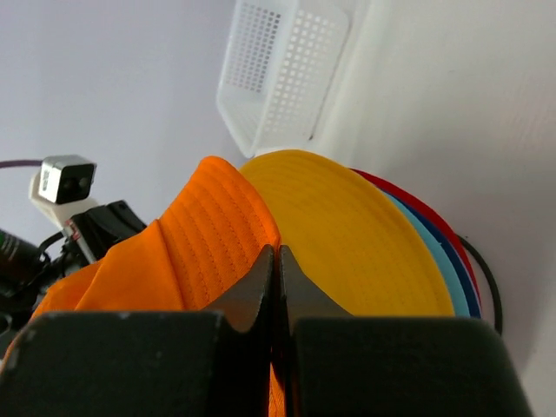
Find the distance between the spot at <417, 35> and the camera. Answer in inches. 14.3 in
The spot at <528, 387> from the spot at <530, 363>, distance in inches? 0.7 in
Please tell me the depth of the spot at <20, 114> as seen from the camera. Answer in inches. 26.3 in
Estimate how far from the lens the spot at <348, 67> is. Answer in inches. 18.6 in
